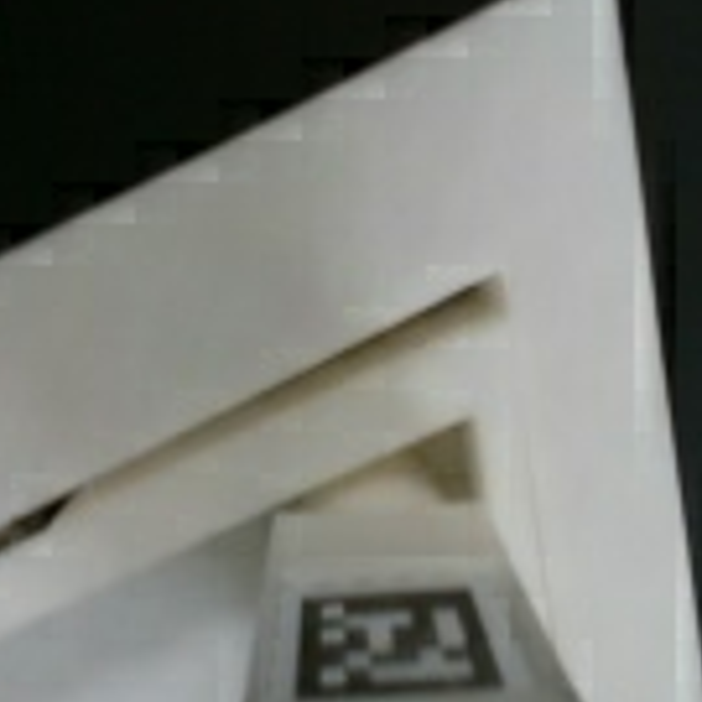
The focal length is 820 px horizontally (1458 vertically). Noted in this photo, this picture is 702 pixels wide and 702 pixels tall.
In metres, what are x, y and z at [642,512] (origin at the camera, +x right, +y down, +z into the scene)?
(0.041, 0.013, 0.117)

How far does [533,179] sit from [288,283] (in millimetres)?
34

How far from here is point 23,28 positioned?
0.138 metres

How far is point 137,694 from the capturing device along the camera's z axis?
0.143 metres

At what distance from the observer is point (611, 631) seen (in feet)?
0.388

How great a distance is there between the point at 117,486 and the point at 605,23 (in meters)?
0.076

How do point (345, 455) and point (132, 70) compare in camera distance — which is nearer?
point (345, 455)

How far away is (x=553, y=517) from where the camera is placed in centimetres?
11.6

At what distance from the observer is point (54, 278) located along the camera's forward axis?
0.113 m

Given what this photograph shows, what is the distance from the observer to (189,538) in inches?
4.57

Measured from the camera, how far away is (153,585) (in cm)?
14.2

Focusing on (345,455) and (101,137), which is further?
(101,137)

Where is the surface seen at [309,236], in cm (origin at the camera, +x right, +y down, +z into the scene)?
(-0.6, -0.9, 11.3)

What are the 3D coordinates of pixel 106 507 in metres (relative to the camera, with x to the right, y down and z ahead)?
(-0.035, 0.012, 0.116)

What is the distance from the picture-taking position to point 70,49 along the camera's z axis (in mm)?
138

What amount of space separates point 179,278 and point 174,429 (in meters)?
0.012

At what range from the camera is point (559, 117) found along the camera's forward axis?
113 millimetres

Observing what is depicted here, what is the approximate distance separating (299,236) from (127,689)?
61 mm

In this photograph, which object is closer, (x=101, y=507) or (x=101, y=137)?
(x=101, y=507)
